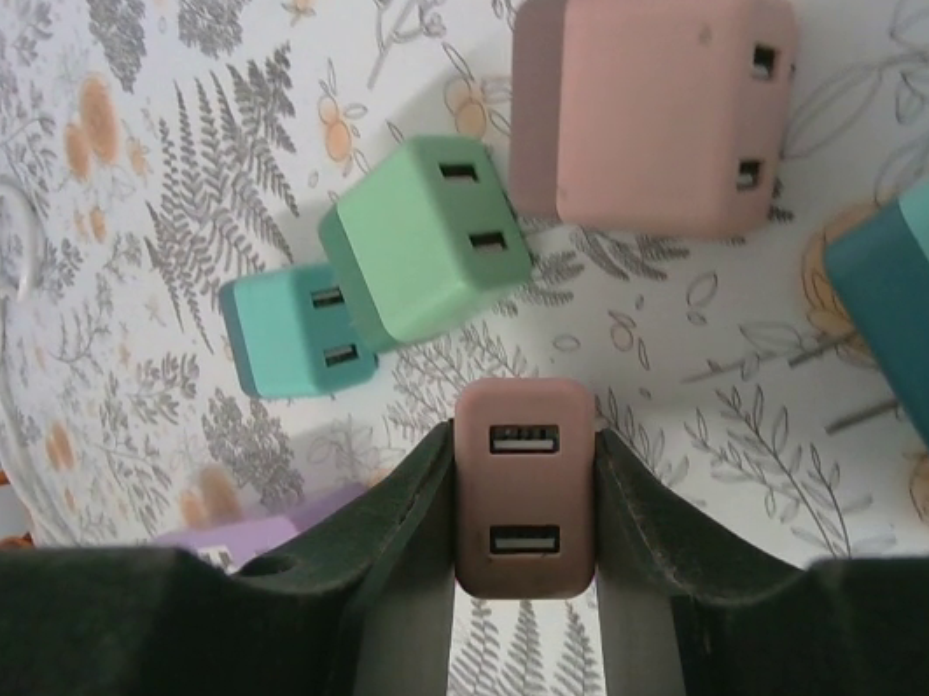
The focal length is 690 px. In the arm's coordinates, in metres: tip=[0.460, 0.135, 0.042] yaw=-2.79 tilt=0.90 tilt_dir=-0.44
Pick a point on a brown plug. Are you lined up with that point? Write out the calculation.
Brown plug: pixel (523, 494)
Going straight down, the gripper lands at: (601, 410)
Offset right in the picture ~ 0.015 m (as if seen from straight overhead; perspective puts the point's pixel left of the landing spot)
Offset up in the picture ~ 0.000 m
Picture right, in the arm's axes = (cos(yaw), sin(yaw)) = (cos(-2.79), sin(-2.79)) = (-0.939, -0.344)
Picture up, in the arm's axes = (-sin(yaw), cos(yaw)) = (0.344, -0.939)
Move = offset right * picture right + offset up * picture up = 0.015 * (-0.939, -0.344) + 0.000 * (0.344, -0.939) = (-0.014, -0.005) m
Target = tip + move = (0.460, 0.135) + (-0.014, -0.005) = (0.446, 0.130) m
Length of the move = sqrt((-0.014)**2 + (-0.005)**2) = 0.015 m
Lined up (within 0.02 m)? 0.015 < 0.02, so yes
